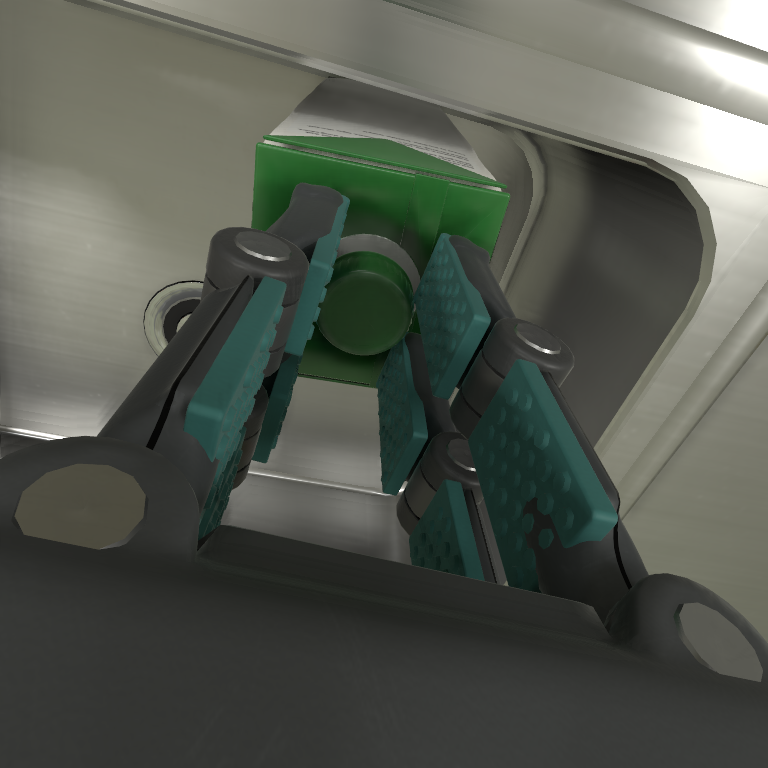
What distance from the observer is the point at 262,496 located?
480 millimetres

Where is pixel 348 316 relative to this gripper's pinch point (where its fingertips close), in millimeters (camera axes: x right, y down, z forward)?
(-4, -5, 7)

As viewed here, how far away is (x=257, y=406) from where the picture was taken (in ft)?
0.323

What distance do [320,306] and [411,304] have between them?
0.078ft

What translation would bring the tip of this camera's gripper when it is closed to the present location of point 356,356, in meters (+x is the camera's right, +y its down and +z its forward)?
(-0.003, 0.004, 0.034)

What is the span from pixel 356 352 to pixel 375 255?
26 millimetres

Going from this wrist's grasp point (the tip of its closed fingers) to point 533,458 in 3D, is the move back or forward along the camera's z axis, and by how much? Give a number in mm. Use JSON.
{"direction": "back", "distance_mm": 54}

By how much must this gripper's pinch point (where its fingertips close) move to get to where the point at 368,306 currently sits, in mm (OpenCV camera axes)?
(1, -7, 6)

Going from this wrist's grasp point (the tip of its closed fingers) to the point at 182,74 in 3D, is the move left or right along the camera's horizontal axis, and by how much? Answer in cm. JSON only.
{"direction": "left", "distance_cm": 11.5}

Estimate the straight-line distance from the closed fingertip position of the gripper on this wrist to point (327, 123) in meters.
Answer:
0.080

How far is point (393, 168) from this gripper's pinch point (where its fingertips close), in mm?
43

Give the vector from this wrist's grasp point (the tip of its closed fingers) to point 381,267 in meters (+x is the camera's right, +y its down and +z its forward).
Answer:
(0.005, -0.017, 0.003)

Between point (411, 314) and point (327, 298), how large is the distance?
0.022m

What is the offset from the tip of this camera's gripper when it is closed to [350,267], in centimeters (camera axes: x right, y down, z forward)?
(-0.3, -1.6, 0.1)

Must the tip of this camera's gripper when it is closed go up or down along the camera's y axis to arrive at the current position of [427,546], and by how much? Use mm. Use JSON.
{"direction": "down", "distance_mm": 45}

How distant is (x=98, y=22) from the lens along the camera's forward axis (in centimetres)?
29.3

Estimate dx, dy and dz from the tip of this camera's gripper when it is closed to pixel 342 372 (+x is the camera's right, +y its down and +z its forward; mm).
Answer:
(-8, 9, 37)

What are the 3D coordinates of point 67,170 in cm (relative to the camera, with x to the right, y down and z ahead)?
(-20.7, -14.0, 33.8)

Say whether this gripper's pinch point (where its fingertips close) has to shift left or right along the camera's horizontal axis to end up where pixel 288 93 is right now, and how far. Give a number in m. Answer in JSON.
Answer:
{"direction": "left", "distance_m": 0.053}

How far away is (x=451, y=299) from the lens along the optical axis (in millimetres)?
111
